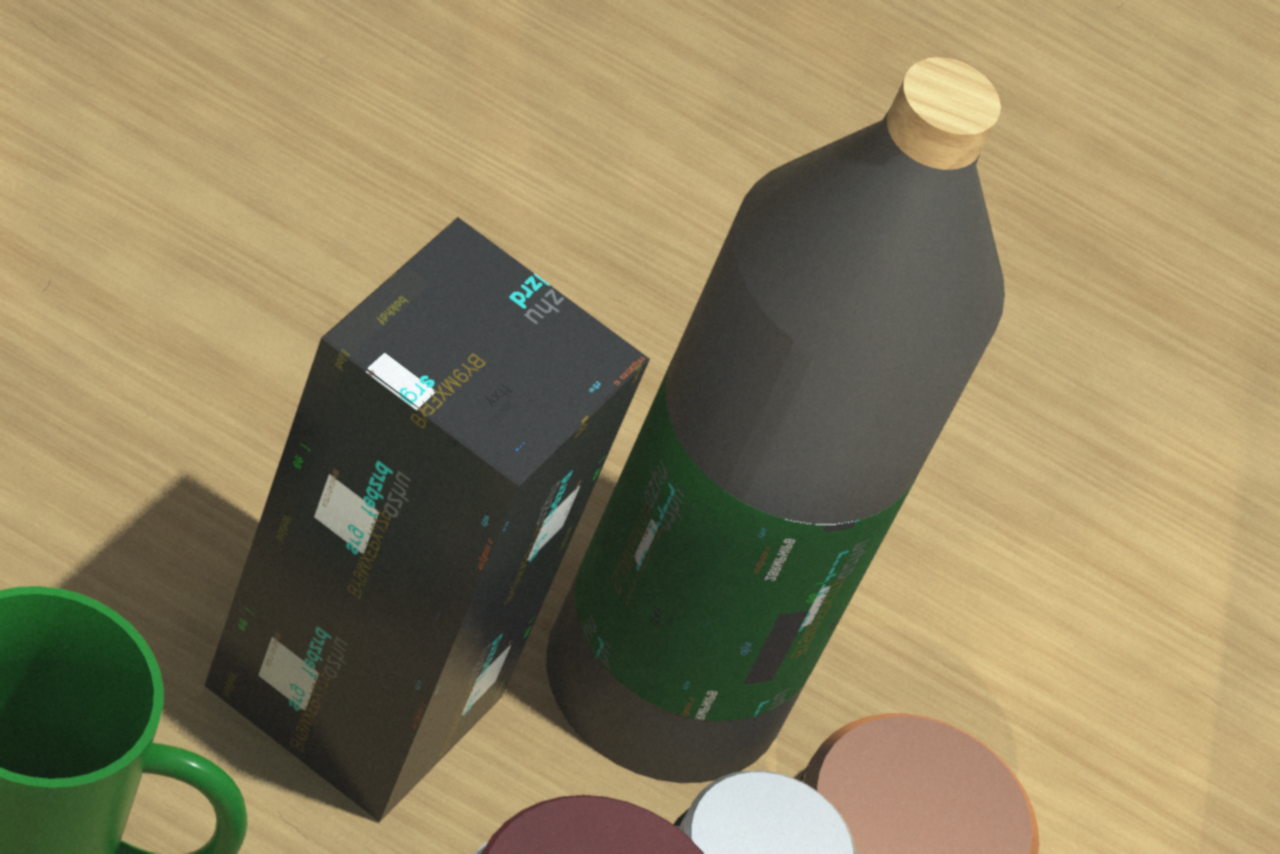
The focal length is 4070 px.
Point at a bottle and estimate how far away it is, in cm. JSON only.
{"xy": [784, 437], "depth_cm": 125.9}
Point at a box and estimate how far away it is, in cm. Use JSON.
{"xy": [420, 514], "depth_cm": 125.3}
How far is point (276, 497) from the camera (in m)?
1.291
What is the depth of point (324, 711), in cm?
134.4
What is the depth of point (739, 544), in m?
1.301
